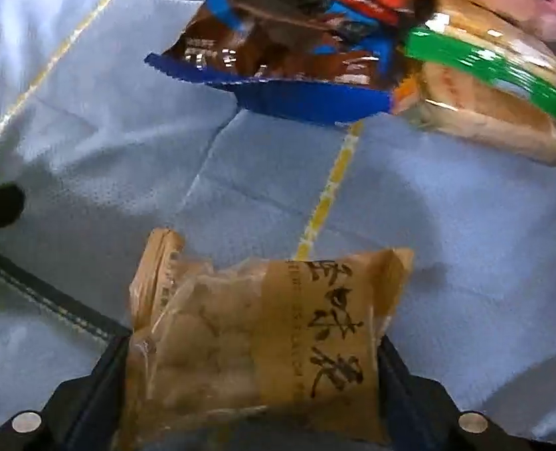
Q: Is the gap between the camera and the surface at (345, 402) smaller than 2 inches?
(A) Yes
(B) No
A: B
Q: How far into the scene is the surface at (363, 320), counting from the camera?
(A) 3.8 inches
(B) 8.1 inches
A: A
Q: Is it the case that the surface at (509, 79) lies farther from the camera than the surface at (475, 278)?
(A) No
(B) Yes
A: A
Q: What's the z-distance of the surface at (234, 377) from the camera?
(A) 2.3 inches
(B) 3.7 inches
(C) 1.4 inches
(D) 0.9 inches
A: B
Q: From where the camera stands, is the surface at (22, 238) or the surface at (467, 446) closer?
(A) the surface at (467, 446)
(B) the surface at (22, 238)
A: A
